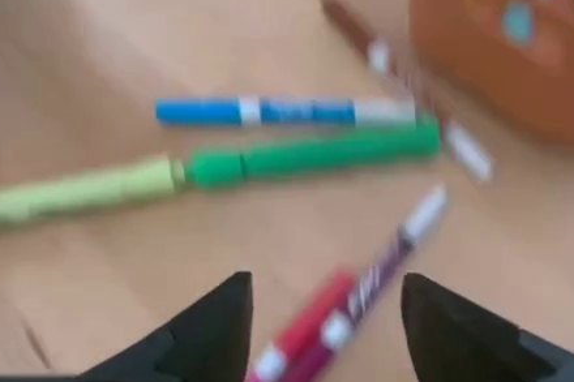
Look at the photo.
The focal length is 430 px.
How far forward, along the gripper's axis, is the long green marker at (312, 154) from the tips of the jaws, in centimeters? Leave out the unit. 11.9
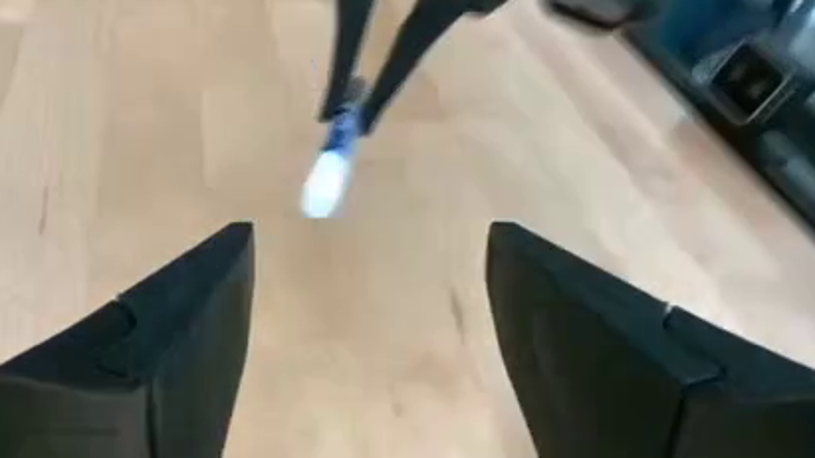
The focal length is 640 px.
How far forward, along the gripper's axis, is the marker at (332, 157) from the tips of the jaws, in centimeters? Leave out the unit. 10.8
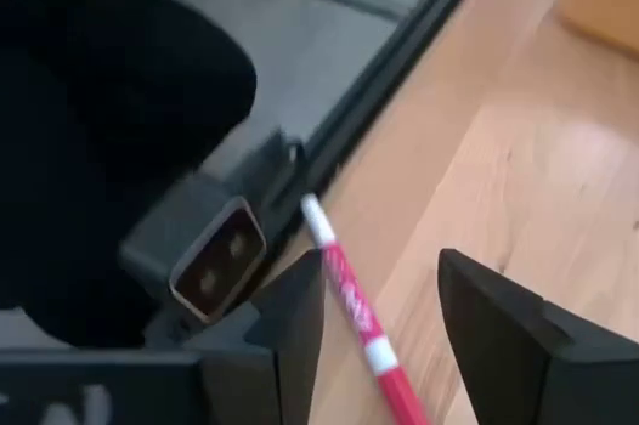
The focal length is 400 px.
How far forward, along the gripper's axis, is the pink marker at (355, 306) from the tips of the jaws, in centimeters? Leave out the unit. 6.3
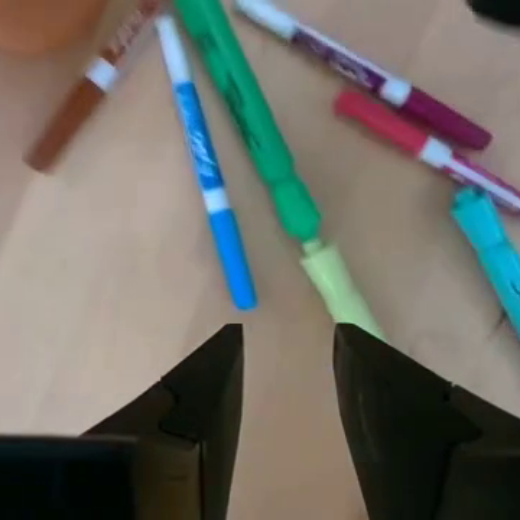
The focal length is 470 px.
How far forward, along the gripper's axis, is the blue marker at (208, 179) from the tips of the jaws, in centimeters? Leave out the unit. 10.7
